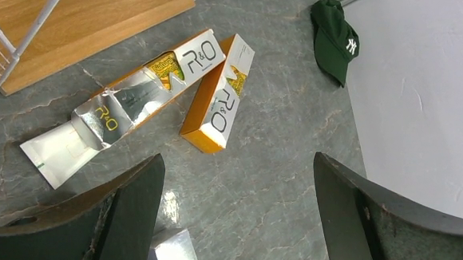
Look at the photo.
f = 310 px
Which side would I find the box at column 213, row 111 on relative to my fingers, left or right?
Left
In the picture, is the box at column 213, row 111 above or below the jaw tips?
Above
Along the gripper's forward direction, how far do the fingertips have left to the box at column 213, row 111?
18.8 centimeters
